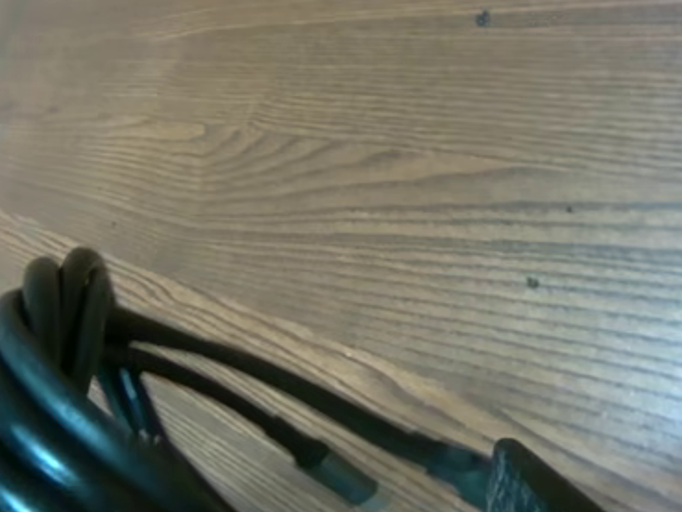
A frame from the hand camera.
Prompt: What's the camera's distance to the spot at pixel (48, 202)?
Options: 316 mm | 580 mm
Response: 580 mm

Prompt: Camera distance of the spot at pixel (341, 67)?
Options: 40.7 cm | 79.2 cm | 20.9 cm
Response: 40.7 cm

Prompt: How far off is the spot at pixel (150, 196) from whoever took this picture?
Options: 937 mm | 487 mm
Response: 487 mm

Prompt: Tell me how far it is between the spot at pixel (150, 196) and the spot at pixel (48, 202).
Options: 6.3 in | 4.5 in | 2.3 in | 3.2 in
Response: 6.3 in

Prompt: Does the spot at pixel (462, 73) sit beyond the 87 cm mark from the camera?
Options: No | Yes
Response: No

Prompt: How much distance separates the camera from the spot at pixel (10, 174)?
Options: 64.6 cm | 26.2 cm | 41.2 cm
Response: 64.6 cm

